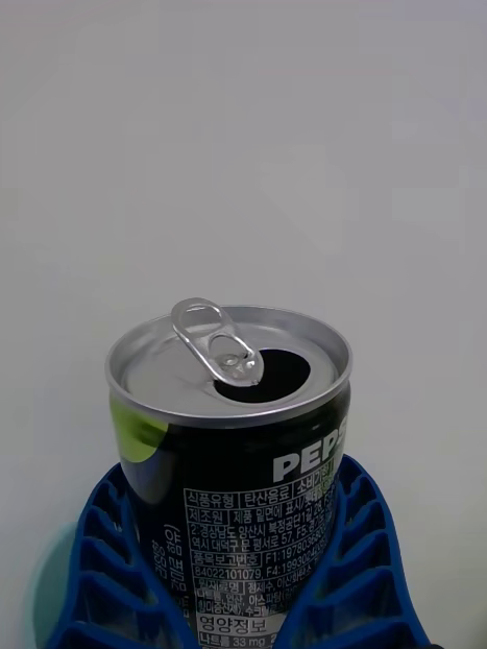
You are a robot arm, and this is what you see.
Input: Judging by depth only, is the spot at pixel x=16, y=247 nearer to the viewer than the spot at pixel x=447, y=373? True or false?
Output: True
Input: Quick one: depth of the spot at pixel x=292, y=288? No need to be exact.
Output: 304 mm
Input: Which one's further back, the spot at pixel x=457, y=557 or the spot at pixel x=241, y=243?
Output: The spot at pixel x=457, y=557
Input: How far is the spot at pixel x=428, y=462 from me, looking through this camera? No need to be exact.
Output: 364 mm
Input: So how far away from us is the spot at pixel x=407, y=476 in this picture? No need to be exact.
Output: 363 mm
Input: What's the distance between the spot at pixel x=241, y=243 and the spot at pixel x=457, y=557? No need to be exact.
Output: 370 mm
